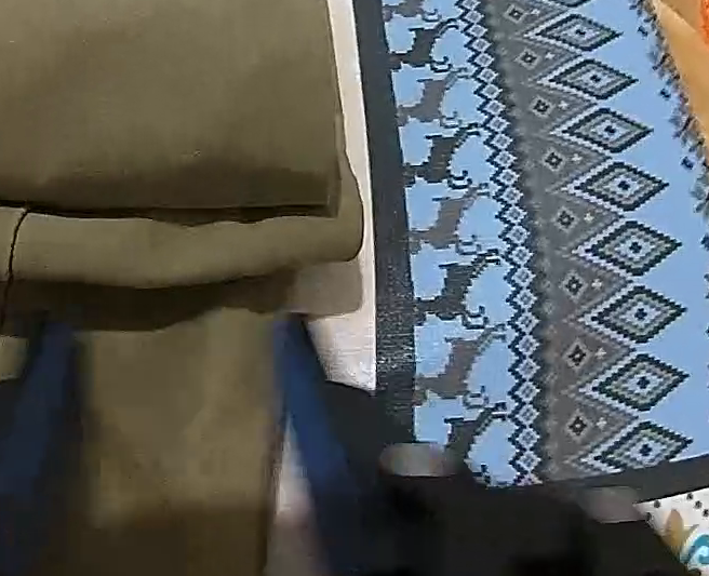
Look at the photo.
[request] The point at 236,38 is how far from the camera (centimeters)?
[reply] 9.7 centimetres
[request] Is the point at 213,263 nearer than 5.3 centimetres to the camera or not? (yes/no)
[reply] no
[request] In the actual world, the point at 213,263 is how far from the point at 684,482 (centimeters)?
[reply] 11.1 centimetres
[request] What is the depth value of the point at 77,161 (centimeters)?
[reply] 9.4 centimetres
[request] Depth estimate for the point at 298,531, please. (Unit: centimeters)
[reply] 11.0 centimetres
[request] If you stretched a string from the point at 77,161 straight to the point at 411,366, how long would it be (centimeters)?
[reply] 7.4 centimetres
[request] The point at 345,526 is how far from the camera (centimeters)?
[reply] 8.1 centimetres
[request] how far away is the point at 411,366 from the camera in this shot
(Unit: centimeters)
[reply] 13.2 centimetres
